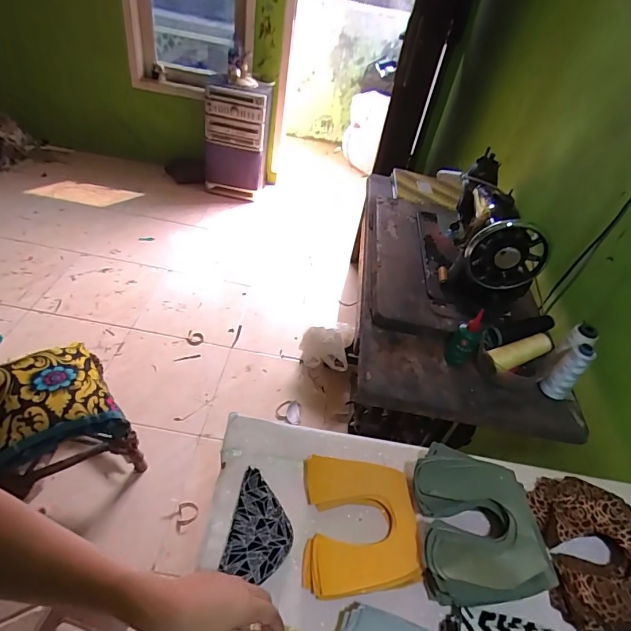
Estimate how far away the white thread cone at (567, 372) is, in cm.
71.7
